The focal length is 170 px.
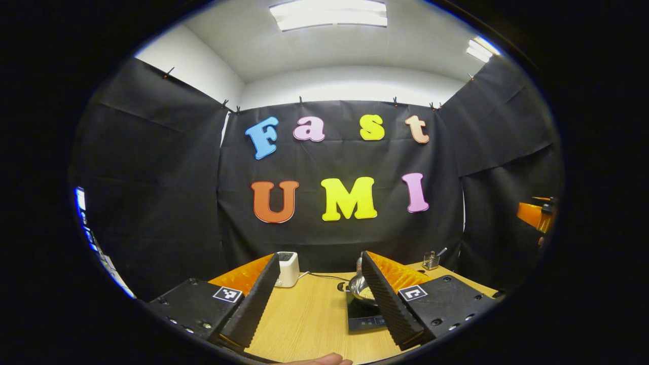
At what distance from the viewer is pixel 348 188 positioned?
1026 mm

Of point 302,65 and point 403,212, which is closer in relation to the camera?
point 403,212

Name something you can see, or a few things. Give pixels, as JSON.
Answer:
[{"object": "cooktop", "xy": [363, 319]}, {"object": "pot", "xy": [361, 288]}]

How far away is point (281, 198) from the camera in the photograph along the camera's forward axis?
3.341ft

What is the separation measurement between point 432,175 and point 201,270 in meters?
1.699

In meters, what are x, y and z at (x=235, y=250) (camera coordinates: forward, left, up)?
(0.905, 0.604, -0.503)

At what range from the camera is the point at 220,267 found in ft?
2.500

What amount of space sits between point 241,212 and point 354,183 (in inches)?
31.06

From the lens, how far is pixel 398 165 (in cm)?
102.4

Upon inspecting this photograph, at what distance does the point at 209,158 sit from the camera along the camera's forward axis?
96.4 centimetres

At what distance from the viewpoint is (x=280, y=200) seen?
101.6cm

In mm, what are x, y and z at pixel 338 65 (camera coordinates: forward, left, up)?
(1939, -251, 2224)

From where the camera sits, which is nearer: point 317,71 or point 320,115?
point 320,115

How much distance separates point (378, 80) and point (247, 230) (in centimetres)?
227.2

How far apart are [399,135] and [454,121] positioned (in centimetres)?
59.0

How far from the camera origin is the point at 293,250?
934 millimetres

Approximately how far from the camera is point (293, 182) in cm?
104.0
